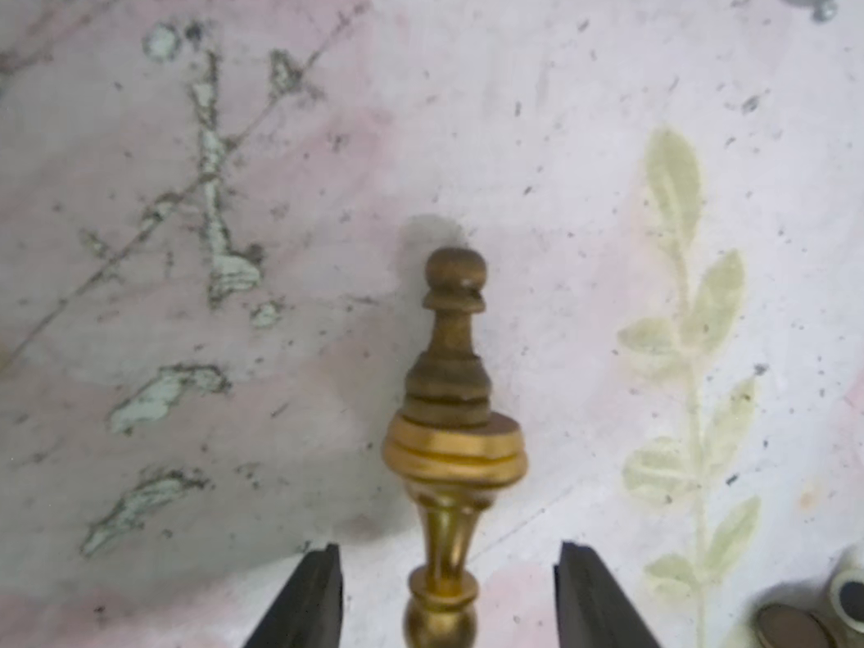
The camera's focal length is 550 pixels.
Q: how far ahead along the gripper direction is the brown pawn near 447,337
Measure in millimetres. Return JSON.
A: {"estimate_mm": 20}
